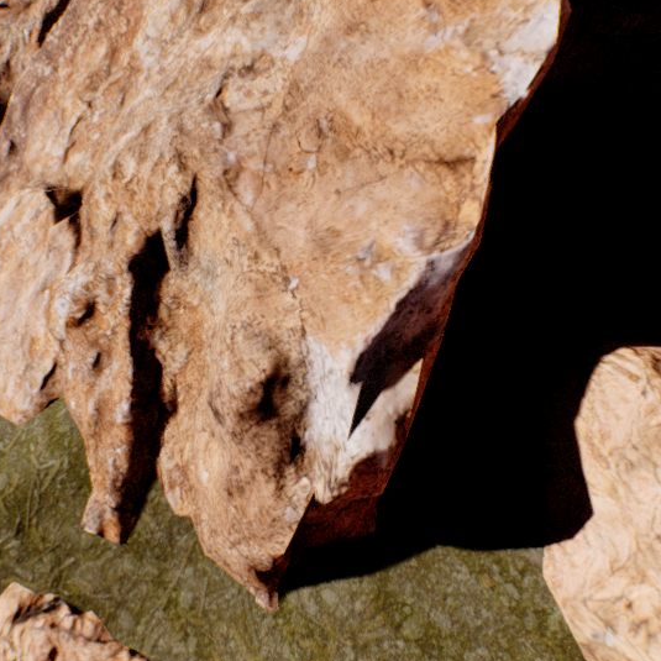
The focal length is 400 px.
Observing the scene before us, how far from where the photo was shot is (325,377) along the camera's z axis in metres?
12.2

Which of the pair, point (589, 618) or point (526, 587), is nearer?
point (589, 618)

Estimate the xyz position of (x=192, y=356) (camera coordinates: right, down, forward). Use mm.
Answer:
(-5939, 1078, 16562)

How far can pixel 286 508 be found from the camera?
13.1 metres

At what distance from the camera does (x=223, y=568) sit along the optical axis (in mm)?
15524

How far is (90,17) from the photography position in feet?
86.6

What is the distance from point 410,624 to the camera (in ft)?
45.6

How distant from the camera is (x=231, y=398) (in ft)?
42.3

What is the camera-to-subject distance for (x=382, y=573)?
14.5 meters

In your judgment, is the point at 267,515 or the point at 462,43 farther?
the point at 462,43

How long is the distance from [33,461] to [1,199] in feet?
60.3

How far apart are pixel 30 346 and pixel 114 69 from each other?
19.5 meters

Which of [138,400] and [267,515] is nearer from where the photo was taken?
[267,515]

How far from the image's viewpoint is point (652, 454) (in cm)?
1303

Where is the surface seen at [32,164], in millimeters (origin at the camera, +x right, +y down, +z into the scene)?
(-20746, -11521, 25640)

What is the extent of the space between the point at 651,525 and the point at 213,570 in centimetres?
1472

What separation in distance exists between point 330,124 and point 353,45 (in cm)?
349

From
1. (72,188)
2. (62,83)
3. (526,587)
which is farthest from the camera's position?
(62,83)

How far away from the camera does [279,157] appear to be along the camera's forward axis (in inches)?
639

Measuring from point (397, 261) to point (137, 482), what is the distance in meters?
14.0

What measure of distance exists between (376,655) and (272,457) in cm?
741

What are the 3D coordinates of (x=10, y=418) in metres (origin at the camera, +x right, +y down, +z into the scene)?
(-15.99, 4.35, 18.97)

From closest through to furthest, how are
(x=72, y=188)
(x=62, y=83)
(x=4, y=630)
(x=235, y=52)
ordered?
(x=4, y=630)
(x=235, y=52)
(x=72, y=188)
(x=62, y=83)
